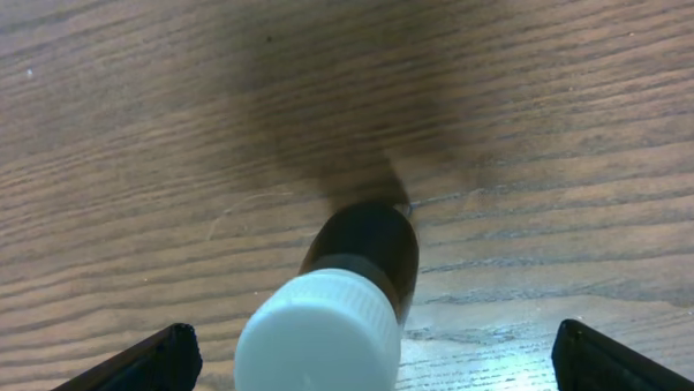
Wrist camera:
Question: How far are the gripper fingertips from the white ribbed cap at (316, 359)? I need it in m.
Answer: 0.033 m

